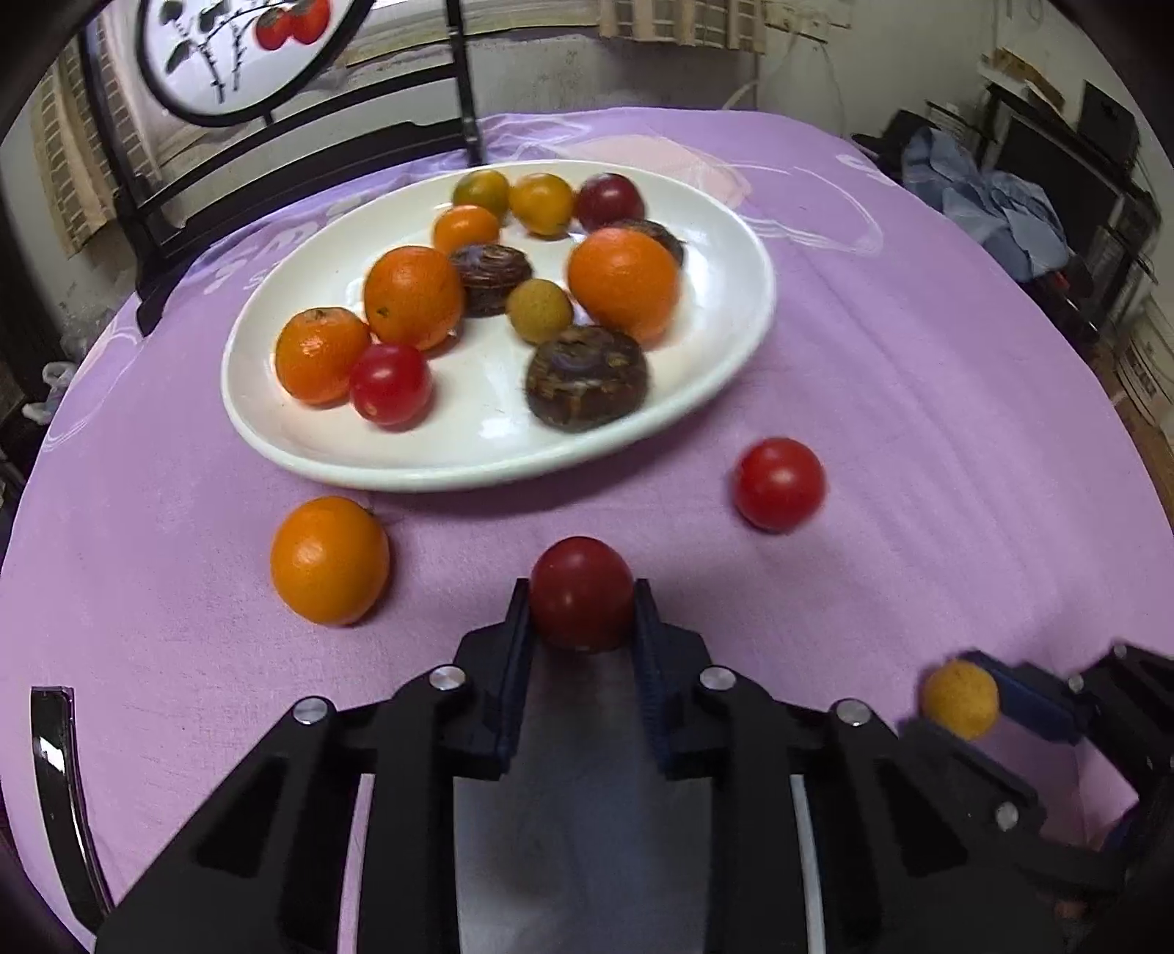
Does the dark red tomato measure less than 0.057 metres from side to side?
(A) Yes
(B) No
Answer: A
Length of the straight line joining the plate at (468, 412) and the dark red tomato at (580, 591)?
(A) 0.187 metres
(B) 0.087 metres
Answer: B
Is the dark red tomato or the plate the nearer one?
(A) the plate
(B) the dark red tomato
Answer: B
